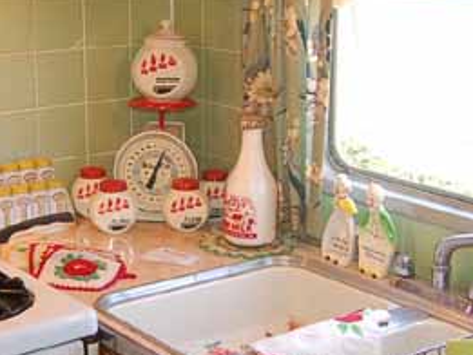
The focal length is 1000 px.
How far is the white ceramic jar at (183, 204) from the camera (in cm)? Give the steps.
Opposite edges: (185, 176), (185, 232)
Actual size ≈ 12.5 cm
Size in pixels = 232 − 176 = 56 px
Distance from the camera = focal length × actual size ÷ size in pixels = 1000 × 12.5 ÷ 56 = 223.2 cm
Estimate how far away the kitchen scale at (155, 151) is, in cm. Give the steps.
Opposite edges: (146, 99), (147, 221)
Actual size ≈ 28.8 cm
Size in pixels = √((147 − 146)² + (221 − 99)²) = 122 px
Distance from the camera = focal length × actual size ÷ size in pixels = 1000 × 28.8 ÷ 122 = 236.1 cm
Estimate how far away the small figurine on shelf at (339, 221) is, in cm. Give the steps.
Opposite edges: (344, 174), (336, 265)
Actual size ≈ 18.2 cm
Size in pixels = √((344 − 336)² + (265 − 174)²) = 91 px
Distance from the camera = focal length × actual size ÷ size in pixels = 1000 × 18.2 ÷ 91 = 200.0 cm
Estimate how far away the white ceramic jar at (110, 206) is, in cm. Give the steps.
Opposite edges: (112, 178), (112, 234)
Actual size ≈ 12.7 cm
Size in pixels = 234 − 178 = 56 px
Distance from the camera = focal length × actual size ÷ size in pixels = 1000 × 12.7 ÷ 56 = 226.8 cm
